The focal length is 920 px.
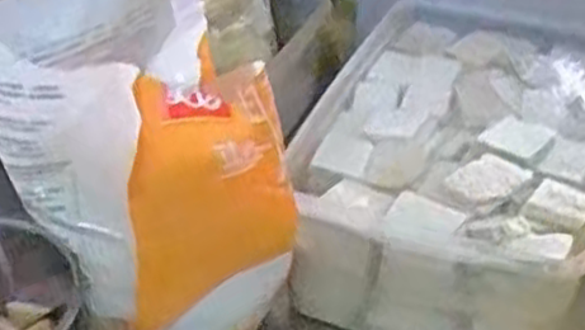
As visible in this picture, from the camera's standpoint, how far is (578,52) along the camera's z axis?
648 millimetres

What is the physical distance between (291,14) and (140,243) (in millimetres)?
322

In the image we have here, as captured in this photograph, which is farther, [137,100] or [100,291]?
[100,291]

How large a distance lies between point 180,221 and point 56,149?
3.07 inches

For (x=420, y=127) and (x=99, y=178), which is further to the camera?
(x=420, y=127)

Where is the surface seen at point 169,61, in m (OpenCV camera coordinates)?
(-0.070, -0.059, 0.528)

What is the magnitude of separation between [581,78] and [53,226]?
1.183 ft

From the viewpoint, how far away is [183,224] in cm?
49.4

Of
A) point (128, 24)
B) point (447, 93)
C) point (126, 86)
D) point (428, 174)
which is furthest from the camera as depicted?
point (447, 93)

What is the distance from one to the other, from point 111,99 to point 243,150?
7.5cm

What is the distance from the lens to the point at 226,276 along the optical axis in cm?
51.4

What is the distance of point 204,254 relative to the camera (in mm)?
507

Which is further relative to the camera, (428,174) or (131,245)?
(428,174)

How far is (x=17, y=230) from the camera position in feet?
1.823

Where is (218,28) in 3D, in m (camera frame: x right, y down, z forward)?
(-0.052, -0.095, 0.648)

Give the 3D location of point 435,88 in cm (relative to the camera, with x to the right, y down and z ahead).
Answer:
(9.8, -5.2, 64.0)

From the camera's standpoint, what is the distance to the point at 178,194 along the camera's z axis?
1.585 ft

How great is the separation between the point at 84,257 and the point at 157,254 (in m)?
0.040

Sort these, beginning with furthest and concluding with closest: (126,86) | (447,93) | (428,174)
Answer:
(447,93) → (428,174) → (126,86)

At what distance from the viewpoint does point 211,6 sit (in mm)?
628

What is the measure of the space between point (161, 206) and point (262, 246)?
0.064 meters

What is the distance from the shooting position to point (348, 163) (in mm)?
563

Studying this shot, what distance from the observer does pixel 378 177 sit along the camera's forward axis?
554 mm
